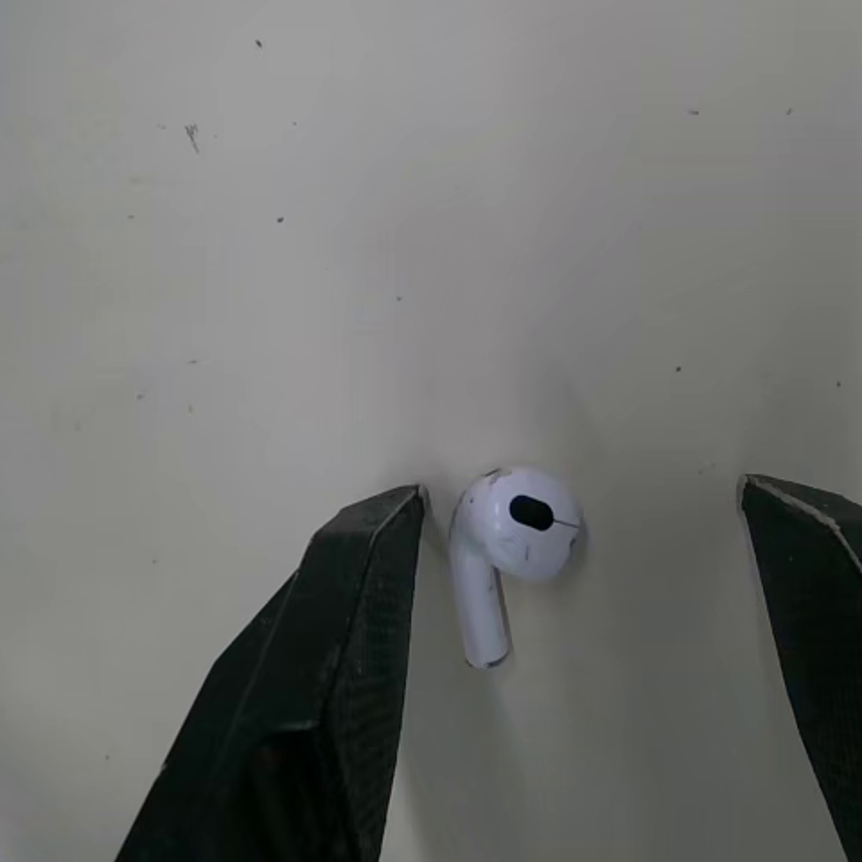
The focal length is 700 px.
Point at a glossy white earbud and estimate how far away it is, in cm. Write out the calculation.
Location: (516, 525)
Edge pixels: (462, 633), (542, 473)
Apparent size = sqrt((542 - 462)^2 + (633 - 473)^2) = 179 px
True size: about 2.6 cm
Distance = focal length * true size / apparent size = 700 * 2.6 / 179 = 10.2 cm
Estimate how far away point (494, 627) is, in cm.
10.1
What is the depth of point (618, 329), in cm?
9.9
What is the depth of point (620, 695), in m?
0.10
